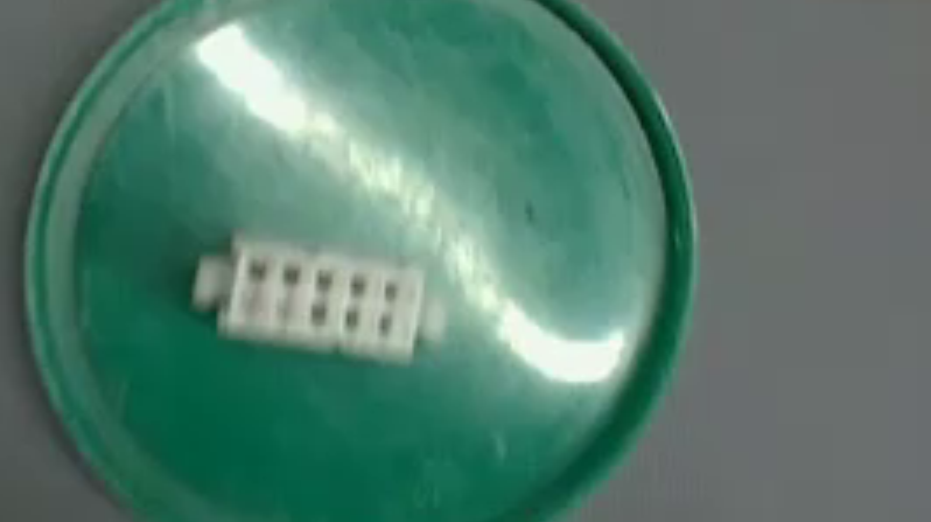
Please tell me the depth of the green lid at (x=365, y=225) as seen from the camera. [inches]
Around 11.4 inches

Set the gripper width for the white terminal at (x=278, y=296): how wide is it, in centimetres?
Around 1.4 centimetres

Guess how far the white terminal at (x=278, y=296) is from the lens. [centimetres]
Around 28.3 centimetres

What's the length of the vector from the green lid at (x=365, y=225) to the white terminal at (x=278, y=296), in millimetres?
Around 15 millimetres

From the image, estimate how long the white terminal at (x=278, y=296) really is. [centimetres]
Around 3.3 centimetres

